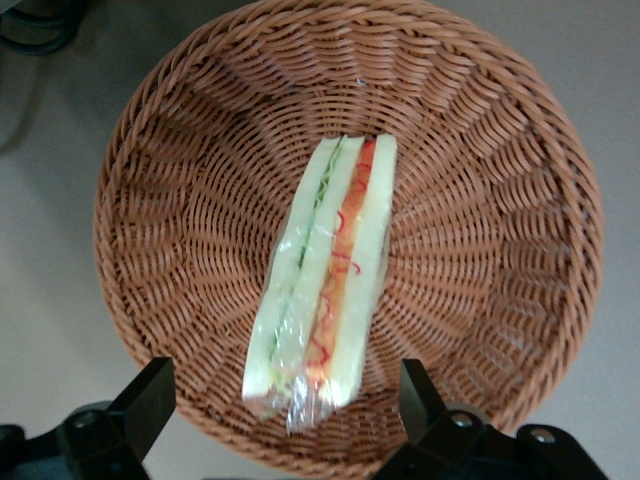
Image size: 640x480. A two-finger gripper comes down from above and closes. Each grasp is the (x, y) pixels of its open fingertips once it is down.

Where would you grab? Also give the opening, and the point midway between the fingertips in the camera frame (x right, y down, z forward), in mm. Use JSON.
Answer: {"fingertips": [[229, 300], [406, 328]], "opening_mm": 85, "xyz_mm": [-4, 32, 182]}

